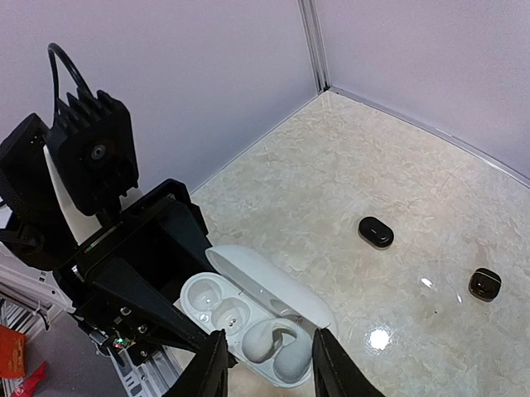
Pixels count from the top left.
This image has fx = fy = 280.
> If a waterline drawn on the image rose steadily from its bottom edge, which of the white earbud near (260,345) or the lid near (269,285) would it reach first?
the white earbud
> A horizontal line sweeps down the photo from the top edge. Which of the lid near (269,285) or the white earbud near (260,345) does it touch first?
the lid
